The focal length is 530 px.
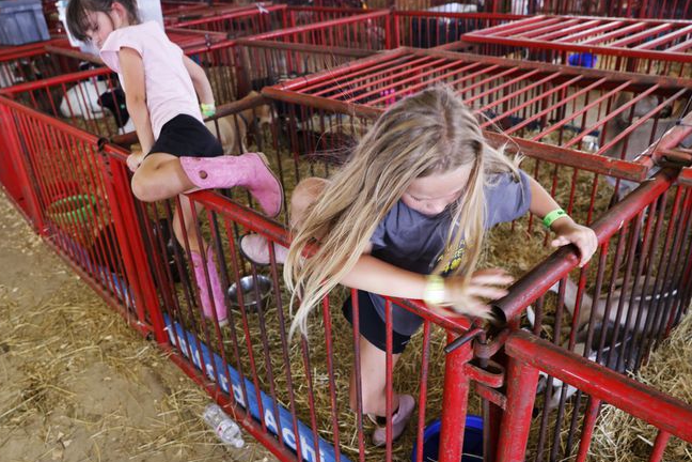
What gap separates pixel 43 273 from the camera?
4.06m

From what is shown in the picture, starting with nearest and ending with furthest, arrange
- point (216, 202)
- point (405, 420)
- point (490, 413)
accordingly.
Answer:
point (490, 413), point (216, 202), point (405, 420)

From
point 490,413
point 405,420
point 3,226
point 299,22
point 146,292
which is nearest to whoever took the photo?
point 490,413

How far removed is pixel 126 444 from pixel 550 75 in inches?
114

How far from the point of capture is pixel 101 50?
109 inches

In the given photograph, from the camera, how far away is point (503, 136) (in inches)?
83.9

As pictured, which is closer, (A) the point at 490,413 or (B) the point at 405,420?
(A) the point at 490,413

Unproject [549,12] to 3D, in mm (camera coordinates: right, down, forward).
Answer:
(3198, -3434, 8513)

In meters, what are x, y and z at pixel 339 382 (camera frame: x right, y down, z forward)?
(-0.04, 0.80, 2.82)

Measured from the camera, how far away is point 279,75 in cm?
594

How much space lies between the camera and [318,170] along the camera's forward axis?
16.3 ft

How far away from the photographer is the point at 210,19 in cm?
667

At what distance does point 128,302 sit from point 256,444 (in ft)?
4.50

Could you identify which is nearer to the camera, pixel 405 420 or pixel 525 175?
pixel 525 175

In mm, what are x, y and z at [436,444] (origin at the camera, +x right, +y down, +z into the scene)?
(373, 882, 2206)

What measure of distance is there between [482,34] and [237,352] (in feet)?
8.69

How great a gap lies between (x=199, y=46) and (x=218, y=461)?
381 centimetres

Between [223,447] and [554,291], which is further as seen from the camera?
[554,291]

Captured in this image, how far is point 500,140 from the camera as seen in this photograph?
2.20 meters

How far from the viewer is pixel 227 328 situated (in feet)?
10.7

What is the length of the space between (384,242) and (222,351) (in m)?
1.12

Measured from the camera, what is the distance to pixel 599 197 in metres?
4.56

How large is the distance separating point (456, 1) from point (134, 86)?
8631 millimetres
